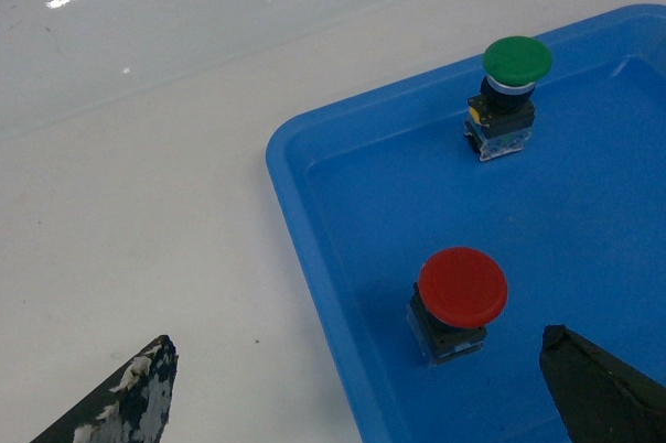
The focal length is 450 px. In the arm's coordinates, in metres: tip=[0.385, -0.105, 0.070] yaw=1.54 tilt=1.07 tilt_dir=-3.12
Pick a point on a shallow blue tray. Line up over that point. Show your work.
Shallow blue tray: pixel (383, 185)
Spot straight below the gripper: (377, 435)
Error right in the picture ≈ 0.019 m
Error up in the picture ≈ 0.170 m
Picture right, in the arm's axes = (cos(yaw), sin(yaw)) = (cos(1.54), sin(1.54)) = (0.031, 1.000)
Picture up, in the arm's axes = (-sin(yaw), cos(yaw)) = (-1.000, 0.031)
Move = error right · picture right + error up · picture up = 0.019 · (0.031, 1.000) + 0.170 · (-1.000, 0.031) = (-0.169, 0.024) m
Target = tip + move = (0.385, -0.105) + (-0.169, 0.024) = (0.216, -0.081) m
Distance to move = √((-0.169)² + 0.024²) = 0.171 m
Lined up before the move (within 0.02 m)? 0.171 ≥ 0.02, so no
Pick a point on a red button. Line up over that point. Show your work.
Red button: pixel (463, 290)
Spot straight below the gripper: (377, 435)
Error right in the picture ≈ 0.043 m
Error up in the picture ≈ 0.051 m
Picture right, in the arm's axes = (cos(yaw), sin(yaw)) = (cos(1.54), sin(1.54)) = (0.031, 1.000)
Picture up, in the arm's axes = (-sin(yaw), cos(yaw)) = (-1.000, 0.031)
Move = error right · picture right + error up · picture up = 0.043 · (0.031, 1.000) + 0.051 · (-1.000, 0.031) = (-0.050, 0.045) m
Target = tip + move = (0.385, -0.105) + (-0.050, 0.045) = (0.335, -0.060) m
Distance to move = √((-0.050)² + 0.045²) = 0.067 m
Lined up before the move (within 0.02 m)? 0.067 ≥ 0.02, so no
